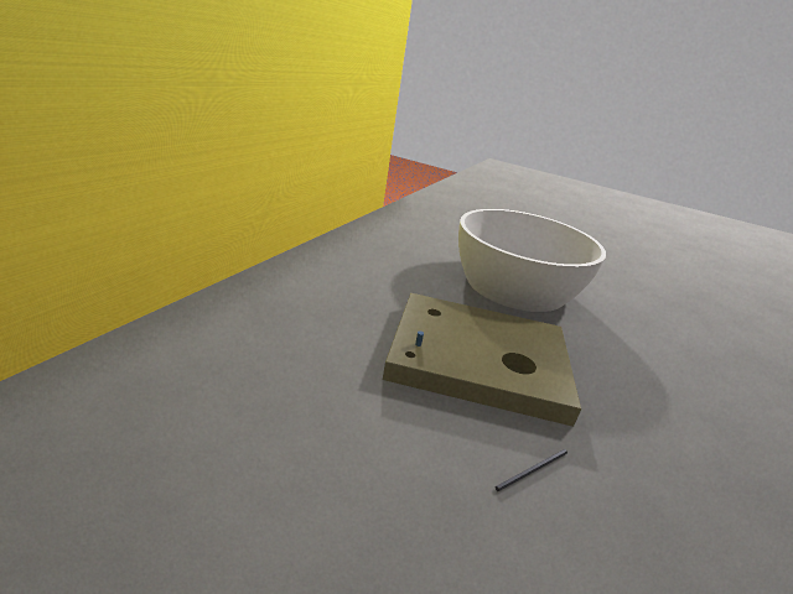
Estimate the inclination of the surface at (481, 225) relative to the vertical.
11 degrees

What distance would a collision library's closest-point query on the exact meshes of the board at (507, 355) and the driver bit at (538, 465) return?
0.027 m

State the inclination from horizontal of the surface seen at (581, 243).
83 degrees

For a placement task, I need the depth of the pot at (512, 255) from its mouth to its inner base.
0.055 m

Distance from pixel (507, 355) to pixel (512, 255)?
0.103 m

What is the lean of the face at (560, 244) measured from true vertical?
14 degrees

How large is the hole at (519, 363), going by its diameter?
0.026 m

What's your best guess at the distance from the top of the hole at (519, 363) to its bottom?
0.014 m

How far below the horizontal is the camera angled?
29 degrees

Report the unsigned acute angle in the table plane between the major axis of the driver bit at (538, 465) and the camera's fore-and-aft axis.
52 degrees

